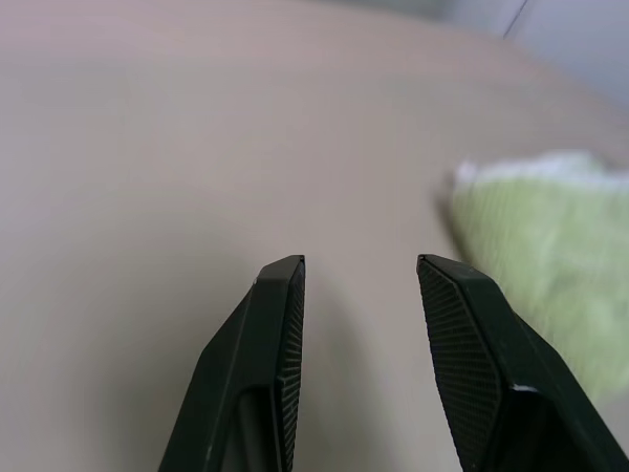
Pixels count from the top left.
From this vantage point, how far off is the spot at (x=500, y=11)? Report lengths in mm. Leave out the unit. 925
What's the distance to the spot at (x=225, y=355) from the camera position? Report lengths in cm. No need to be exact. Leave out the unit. 7
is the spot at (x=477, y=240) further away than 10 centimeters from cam Yes.
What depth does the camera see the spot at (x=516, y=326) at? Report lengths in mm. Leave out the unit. 67
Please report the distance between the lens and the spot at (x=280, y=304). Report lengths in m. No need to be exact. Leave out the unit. 0.07
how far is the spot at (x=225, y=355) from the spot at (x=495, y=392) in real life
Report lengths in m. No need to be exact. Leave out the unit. 0.04
